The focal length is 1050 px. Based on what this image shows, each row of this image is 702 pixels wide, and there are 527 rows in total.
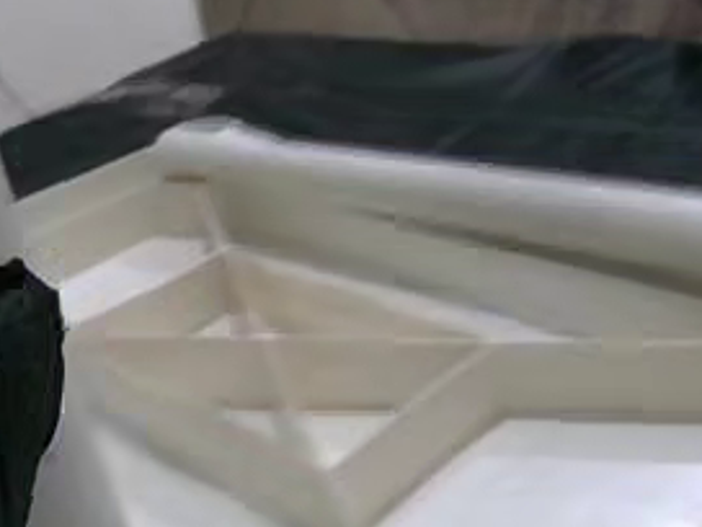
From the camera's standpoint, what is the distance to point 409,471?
0.363m

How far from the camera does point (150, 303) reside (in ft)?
1.573

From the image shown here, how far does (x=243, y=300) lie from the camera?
49.3 centimetres

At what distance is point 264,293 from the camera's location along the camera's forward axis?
0.493 meters

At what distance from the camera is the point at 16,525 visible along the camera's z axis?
92mm

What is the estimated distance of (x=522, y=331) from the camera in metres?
0.449

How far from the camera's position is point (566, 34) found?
1.221 m
